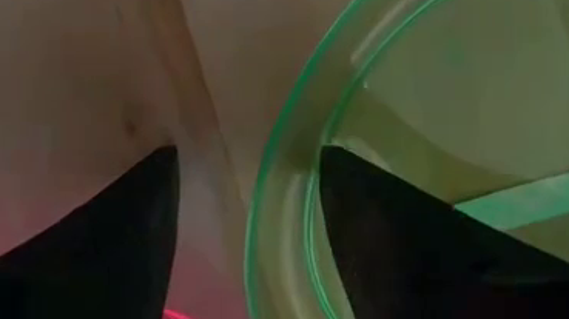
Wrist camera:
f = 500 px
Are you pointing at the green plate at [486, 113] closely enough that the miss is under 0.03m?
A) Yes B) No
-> B) No
